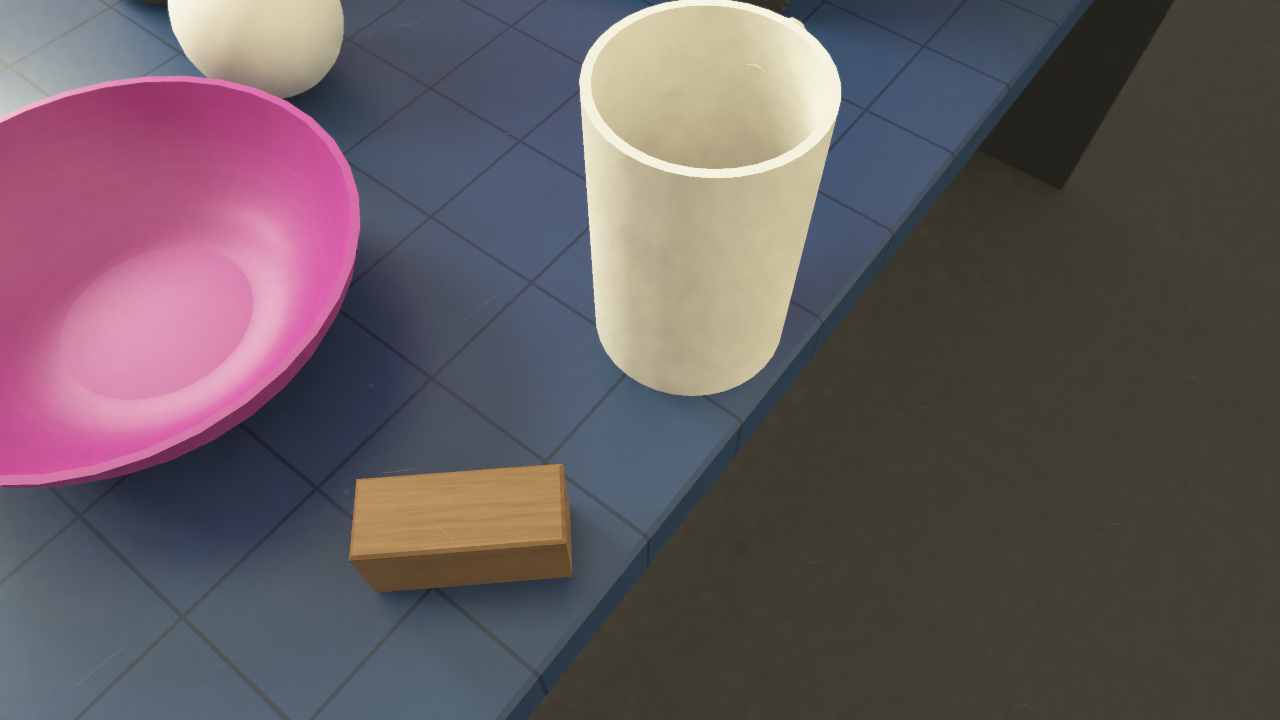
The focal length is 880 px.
State how much farther from the camera the bowl located at (x=159, y=269) is than the block located at (x=462, y=528).
Answer: 8.3 cm
How far from the camera would you say the mug located at (x=700, y=229) is?
Answer: 23.3 cm
Depth reading at point (x=389, y=459)?
Answer: 29.6 cm
Need depth of point (x=1228, y=509) from the camera.
Answer: 94.7 cm
Is point (x=1221, y=291) more remote from the camera than point (x=578, y=467)? (Y/N)
Answer: Y
If I'm looking through this camera, how far away is point (x=736, y=281)?
Answer: 25.4 cm
Give the 3D distance separating the block located at (x=462, y=528) and the bowl located at (x=159, y=269).
Answer: 17.6 cm
How far is point (x=588, y=189) from me, looking through this camera?
Answer: 25.8 cm
